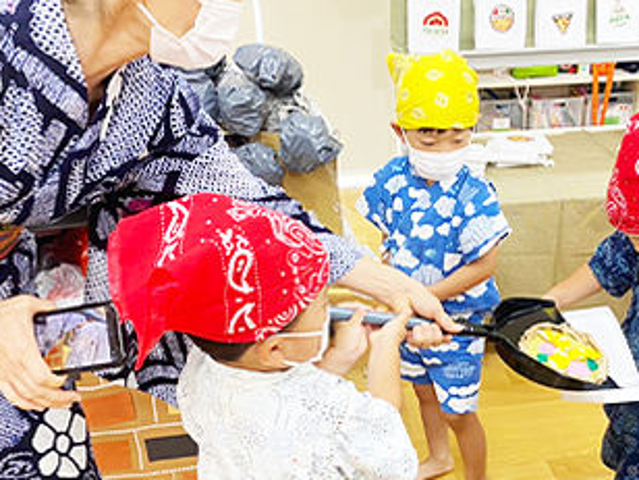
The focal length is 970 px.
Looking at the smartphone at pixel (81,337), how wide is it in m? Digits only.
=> 0.08
